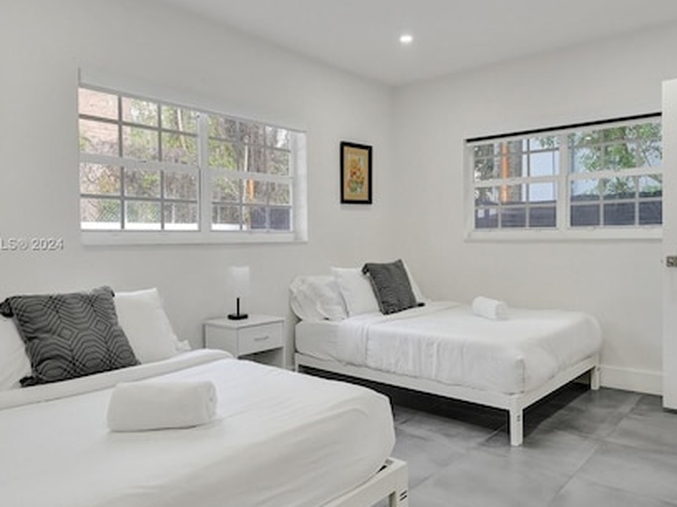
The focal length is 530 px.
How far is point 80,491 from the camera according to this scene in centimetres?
136

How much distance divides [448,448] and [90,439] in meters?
1.95

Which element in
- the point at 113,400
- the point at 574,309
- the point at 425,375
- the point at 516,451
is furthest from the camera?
the point at 574,309

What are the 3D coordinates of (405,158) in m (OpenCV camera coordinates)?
(0.69, -0.96, 5.27)

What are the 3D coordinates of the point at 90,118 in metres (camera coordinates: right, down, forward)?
(-1.47, -0.81, 3.29)

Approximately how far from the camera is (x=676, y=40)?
3559 millimetres

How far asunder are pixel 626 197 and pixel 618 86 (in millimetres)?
852

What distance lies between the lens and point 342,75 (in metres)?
4.80

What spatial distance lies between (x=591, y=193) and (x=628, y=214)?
34cm

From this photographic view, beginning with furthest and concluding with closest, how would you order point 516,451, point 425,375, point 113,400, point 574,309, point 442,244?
point 442,244 > point 574,309 > point 425,375 > point 516,451 > point 113,400

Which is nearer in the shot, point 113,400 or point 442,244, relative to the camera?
point 113,400

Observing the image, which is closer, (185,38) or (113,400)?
(113,400)

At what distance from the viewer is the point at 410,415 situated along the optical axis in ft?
11.8

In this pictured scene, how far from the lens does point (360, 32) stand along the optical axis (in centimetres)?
391

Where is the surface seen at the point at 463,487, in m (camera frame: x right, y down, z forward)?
(0.60, 1.12, 2.50)

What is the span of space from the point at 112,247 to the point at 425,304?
260cm

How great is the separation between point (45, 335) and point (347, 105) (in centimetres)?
326

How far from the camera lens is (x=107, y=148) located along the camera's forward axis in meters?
3.39

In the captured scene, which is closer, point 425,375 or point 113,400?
point 113,400

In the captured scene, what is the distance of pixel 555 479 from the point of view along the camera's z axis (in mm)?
2531

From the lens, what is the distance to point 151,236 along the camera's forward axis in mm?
3509

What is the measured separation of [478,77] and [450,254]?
5.38ft

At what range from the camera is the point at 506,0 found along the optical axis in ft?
10.9
